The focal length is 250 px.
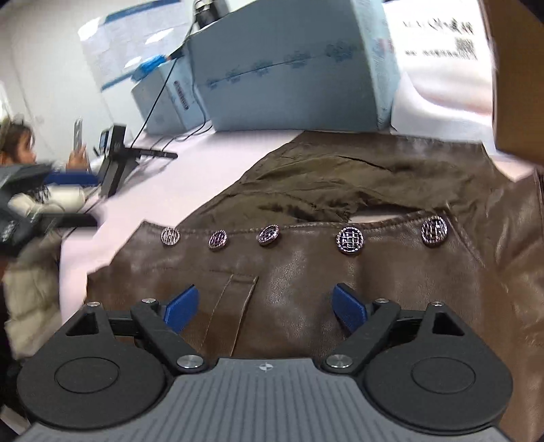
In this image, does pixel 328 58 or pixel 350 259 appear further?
pixel 328 58

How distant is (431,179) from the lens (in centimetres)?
22.2

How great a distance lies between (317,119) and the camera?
42.9 centimetres

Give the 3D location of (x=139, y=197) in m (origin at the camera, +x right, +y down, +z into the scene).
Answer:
(-0.257, -0.061, 0.478)

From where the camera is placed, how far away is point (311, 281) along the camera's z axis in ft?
0.51

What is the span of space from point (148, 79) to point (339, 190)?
37.69 inches

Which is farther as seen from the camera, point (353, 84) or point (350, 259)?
point (353, 84)

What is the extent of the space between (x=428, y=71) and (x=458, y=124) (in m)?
0.16

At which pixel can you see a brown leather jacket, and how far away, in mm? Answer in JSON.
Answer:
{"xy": [305, 272], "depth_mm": 163}

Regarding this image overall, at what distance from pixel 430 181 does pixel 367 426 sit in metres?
0.26

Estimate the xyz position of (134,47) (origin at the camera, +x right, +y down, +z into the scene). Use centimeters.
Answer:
(-130.7, -180.4, 183.3)

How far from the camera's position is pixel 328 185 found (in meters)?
0.24

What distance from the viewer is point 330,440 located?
33mm

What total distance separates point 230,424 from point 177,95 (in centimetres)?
95.5

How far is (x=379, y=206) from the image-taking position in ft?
0.65

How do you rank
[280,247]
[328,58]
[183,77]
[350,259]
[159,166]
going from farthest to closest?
1. [183,77]
2. [159,166]
3. [328,58]
4. [280,247]
5. [350,259]

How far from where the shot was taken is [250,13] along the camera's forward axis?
34.5cm

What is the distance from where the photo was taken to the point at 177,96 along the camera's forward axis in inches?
31.11
